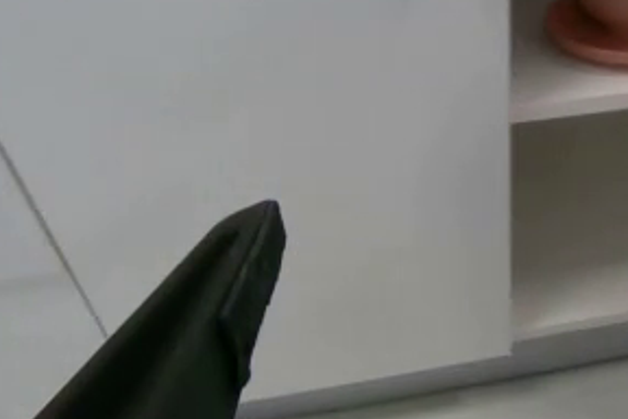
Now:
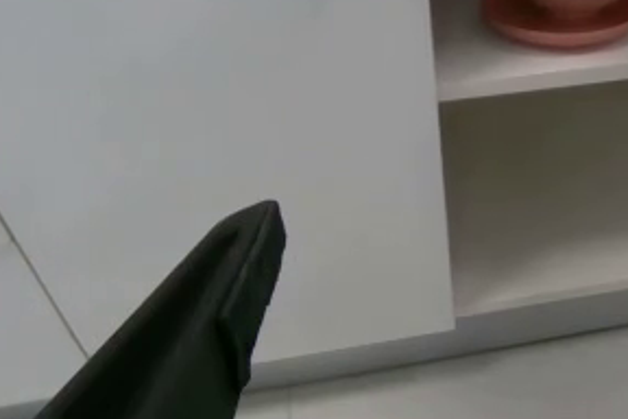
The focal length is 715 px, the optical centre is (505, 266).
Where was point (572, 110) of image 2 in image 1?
[615, 124]
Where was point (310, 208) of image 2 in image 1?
[372, 233]
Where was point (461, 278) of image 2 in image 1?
[517, 300]
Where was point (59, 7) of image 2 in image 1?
[128, 28]
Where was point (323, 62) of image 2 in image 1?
[395, 84]
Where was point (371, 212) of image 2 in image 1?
[433, 237]
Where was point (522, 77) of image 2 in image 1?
[593, 98]
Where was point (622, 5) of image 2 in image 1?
out of view
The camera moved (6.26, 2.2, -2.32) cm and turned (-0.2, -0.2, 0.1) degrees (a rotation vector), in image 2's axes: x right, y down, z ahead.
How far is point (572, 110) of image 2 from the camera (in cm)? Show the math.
Same point in image 1: (615, 124)
Lens distortion: small
Without the rotation = (615, 124) rotated by (0.2, 0.2, -0.1) degrees = (617, 121)
Shift in x = 617 − 572 = 45 px
Pixels from centre = 617 − 505 = 112 px
Depth = (focal length × move right − pixels from centre × move ahead) ÷ shift = (715 × 6.26 − 112 × (-2.32)) ÷ 45 = (4475.9 − (-259.84)) ÷ 45 = 4735.74 ÷ 45 = 105.2 cm
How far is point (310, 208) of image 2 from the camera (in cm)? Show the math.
Same point in image 1: (372, 233)
Lens distortion: small
Without the rotation = (372, 233) rotated by (0.2, 0.2, -0.1) degrees = (374, 231)
Shift in x = 374 − 310 = 64 px
Pixels from centre = 374 − 505 = -131 px
Depth = (focal length × move right − pixels from centre × move ahead) ÷ shift = (715 × 6.26 − (-131) × (-2.32)) ÷ 64 = (4475.9 − 303.92) ÷ 64 = 4171.98 ÷ 64 = 65.2 cm
